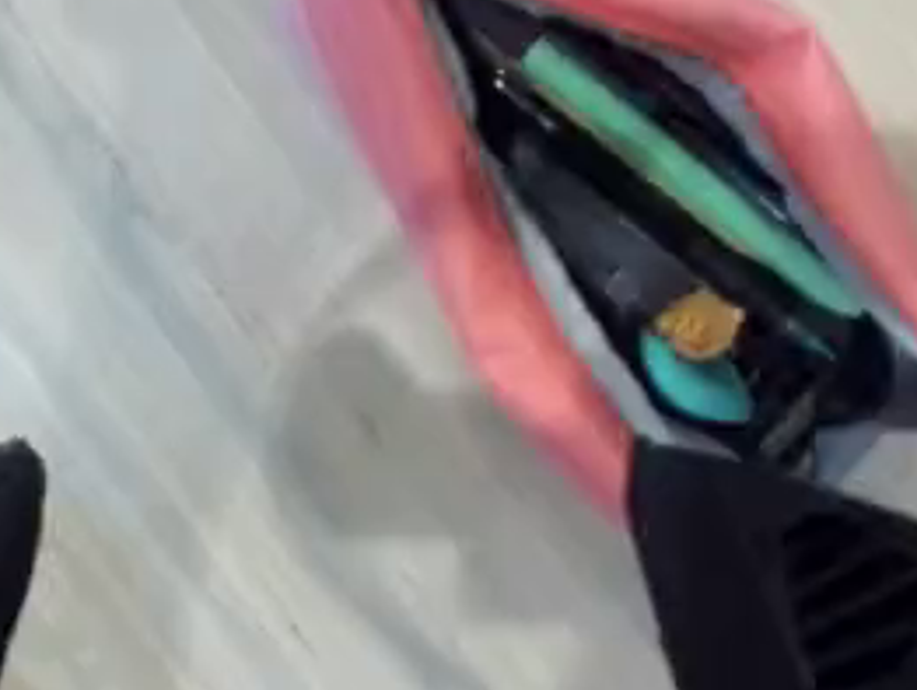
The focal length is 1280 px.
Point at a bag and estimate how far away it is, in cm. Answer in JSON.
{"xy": [526, 127], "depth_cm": 35.9}
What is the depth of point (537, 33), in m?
0.34
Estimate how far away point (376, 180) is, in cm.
36.4
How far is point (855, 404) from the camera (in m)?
0.36
